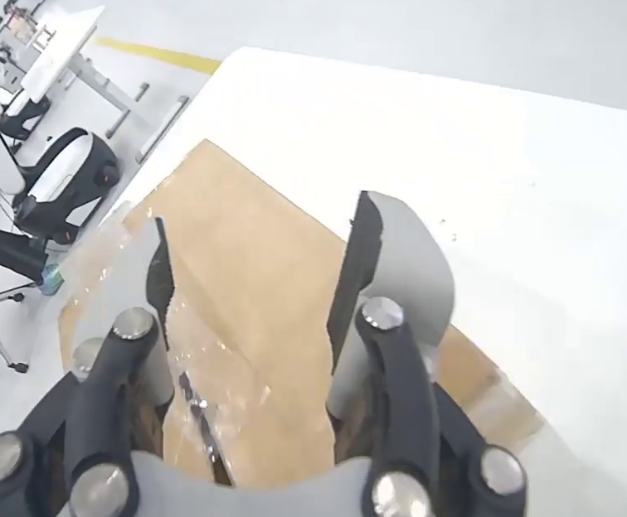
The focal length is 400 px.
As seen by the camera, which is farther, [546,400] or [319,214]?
[319,214]

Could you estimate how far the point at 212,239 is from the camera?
287 millimetres

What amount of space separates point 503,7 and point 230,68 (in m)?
0.991

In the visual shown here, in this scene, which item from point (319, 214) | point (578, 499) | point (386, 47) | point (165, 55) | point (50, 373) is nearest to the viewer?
point (578, 499)

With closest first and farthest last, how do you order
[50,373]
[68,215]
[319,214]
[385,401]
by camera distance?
[385,401]
[319,214]
[50,373]
[68,215]

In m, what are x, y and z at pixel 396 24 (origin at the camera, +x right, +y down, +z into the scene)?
(0.307, -0.879, 1.472)

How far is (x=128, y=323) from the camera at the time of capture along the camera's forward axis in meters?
0.081

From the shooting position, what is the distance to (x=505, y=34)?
119.4 cm

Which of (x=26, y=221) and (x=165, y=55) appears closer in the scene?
(x=26, y=221)

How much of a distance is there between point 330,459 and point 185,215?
0.222 metres

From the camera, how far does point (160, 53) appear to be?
9.115ft

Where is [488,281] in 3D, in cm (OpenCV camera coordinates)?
(13.8, 1.9, 34.2)

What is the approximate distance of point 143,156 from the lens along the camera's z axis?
2191 mm

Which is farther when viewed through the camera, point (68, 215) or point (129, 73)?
point (129, 73)

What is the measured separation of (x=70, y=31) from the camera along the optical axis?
1960mm

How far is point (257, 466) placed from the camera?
0.182 m

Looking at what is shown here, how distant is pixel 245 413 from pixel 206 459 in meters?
0.030

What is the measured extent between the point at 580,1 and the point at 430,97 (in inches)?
41.02

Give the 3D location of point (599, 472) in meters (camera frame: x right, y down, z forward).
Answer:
(0.173, 0.131, 0.261)

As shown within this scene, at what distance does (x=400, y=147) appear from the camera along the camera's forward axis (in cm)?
44.3

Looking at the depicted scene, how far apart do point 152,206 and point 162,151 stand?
46.6cm

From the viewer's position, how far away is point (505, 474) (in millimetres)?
73

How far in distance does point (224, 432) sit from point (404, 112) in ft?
1.290
